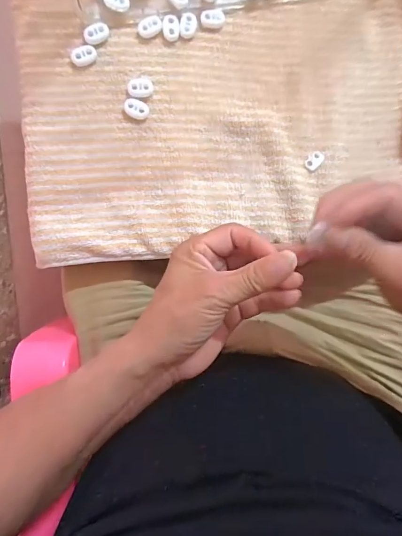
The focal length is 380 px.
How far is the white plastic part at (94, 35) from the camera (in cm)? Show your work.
Edge pixels: (83, 34), (109, 34)
True span ≈ 2.4 cm
Span in pixels = 109 − 83 = 26 px
Depth = focal length × true span ÷ span in pixels = 380 × 2.4 ÷ 26 = 35.1 cm
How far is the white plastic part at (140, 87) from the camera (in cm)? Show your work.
Edge pixels: (126, 88), (153, 88)
True span ≈ 2.5 cm
Span in pixels = 153 − 126 = 27 px
Depth = focal length × true span ÷ span in pixels = 380 × 2.5 ÷ 27 = 35.2 cm
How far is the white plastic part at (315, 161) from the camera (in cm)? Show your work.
Edge pixels: (322, 153), (306, 170)
True span ≈ 2.2 cm
Span in pixels = √((322 − 306)² + (170 − 153)²) = 23 px
Depth = focal length × true span ÷ span in pixels = 380 × 2.2 ÷ 23 = 36.3 cm
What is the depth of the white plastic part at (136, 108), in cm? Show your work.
Edge pixels: (123, 109), (149, 109)
True span ≈ 2.3 cm
Span in pixels = 149 − 123 = 26 px
Depth = focal length × true span ÷ span in pixels = 380 × 2.3 ÷ 26 = 33.6 cm
